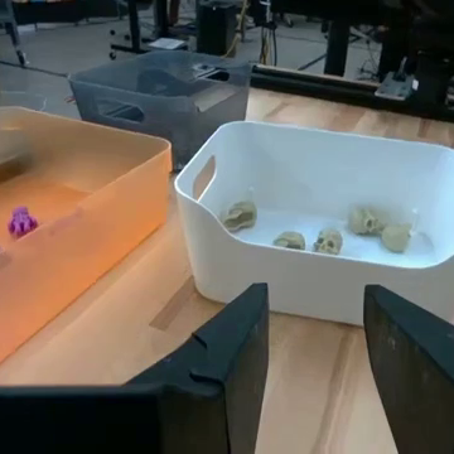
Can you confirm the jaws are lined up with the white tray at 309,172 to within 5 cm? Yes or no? Yes
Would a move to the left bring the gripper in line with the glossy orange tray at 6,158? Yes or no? Yes
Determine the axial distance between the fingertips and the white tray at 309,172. 24.9 cm
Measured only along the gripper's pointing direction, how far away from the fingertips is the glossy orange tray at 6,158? 28.5 cm
